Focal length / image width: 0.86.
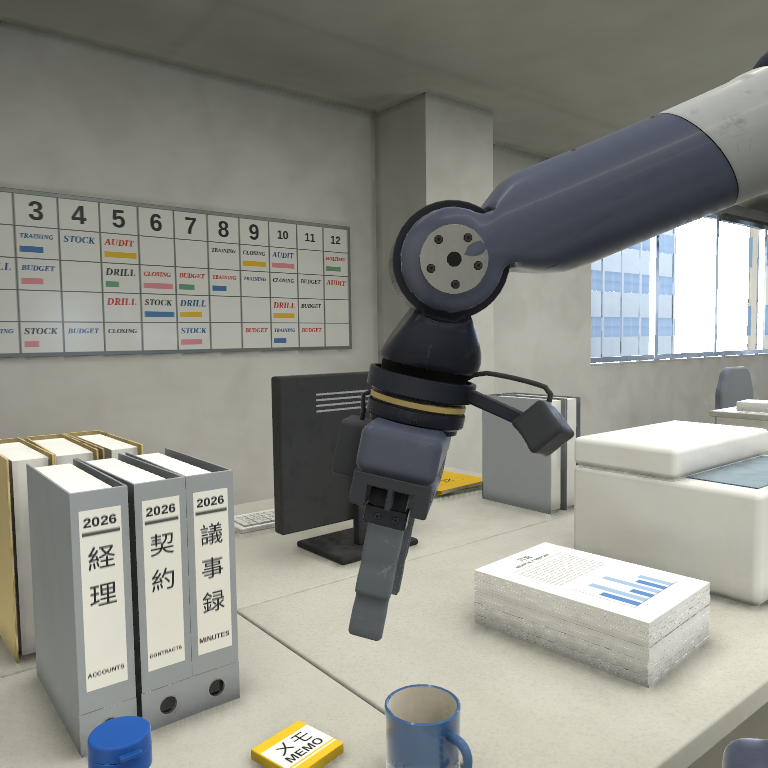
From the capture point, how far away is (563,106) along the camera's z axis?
433.0 cm

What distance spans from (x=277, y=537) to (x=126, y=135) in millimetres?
2687

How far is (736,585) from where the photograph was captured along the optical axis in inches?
46.30

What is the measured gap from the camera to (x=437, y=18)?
3.113 metres

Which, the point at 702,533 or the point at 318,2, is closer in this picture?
the point at 702,533

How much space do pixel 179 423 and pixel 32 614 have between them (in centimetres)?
273.9

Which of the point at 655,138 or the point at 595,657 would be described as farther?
the point at 595,657

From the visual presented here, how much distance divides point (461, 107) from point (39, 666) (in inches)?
159.33

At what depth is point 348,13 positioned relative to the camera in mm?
3053

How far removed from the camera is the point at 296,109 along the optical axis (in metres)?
4.056

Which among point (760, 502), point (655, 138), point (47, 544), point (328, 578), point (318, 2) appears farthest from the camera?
point (318, 2)

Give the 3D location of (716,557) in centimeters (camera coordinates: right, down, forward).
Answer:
(59.8, 31.2, 120.1)

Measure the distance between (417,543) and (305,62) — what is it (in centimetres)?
297.2

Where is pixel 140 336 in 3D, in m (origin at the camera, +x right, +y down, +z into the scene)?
(-1.280, -0.250, 3.511)

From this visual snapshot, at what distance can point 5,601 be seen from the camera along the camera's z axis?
3.404ft

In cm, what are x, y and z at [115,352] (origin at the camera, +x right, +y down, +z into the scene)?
(-138.1, -16.2, 343.5)

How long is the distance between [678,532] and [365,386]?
70.0 centimetres

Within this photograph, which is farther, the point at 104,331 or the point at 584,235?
the point at 104,331

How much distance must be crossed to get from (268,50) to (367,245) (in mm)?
1368

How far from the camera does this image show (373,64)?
142.69 inches

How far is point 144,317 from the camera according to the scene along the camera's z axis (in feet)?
11.546

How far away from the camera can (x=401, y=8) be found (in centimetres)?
301.4

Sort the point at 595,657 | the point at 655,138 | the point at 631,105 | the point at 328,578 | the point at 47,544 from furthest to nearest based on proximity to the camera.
the point at 631,105, the point at 328,578, the point at 595,657, the point at 47,544, the point at 655,138
